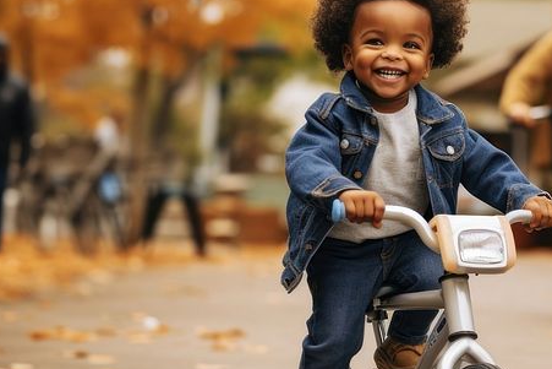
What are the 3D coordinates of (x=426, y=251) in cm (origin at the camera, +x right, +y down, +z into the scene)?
(43, 19, 450)

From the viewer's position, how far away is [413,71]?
4.44 metres

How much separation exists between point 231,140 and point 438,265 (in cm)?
4299

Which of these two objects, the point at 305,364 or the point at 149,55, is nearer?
the point at 305,364

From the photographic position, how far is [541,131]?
1215 centimetres

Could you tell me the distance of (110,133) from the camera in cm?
2703

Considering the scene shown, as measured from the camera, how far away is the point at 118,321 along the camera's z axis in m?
9.93

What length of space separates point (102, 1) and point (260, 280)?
8916 millimetres

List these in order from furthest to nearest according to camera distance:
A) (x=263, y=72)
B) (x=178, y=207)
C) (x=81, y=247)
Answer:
(x=263, y=72), (x=178, y=207), (x=81, y=247)

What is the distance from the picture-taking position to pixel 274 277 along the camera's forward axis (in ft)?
50.8

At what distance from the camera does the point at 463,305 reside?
4.12 metres

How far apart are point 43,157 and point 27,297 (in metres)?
8.21

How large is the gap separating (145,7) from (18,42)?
2.90 m

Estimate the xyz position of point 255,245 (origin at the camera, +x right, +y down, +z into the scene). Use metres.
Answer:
(-0.33, 0.98, 25.18)

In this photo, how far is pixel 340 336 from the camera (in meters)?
4.35

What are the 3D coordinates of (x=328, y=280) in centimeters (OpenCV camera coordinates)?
(15, 27, 438)

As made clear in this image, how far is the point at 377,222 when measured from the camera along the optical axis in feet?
12.8

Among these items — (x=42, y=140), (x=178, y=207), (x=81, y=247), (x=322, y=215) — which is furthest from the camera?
(x=178, y=207)

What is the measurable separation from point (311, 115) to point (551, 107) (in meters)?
5.87

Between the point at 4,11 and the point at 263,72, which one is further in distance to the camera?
the point at 263,72

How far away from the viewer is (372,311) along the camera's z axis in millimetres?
4524

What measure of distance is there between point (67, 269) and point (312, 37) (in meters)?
10.9

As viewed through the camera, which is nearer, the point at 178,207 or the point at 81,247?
the point at 81,247
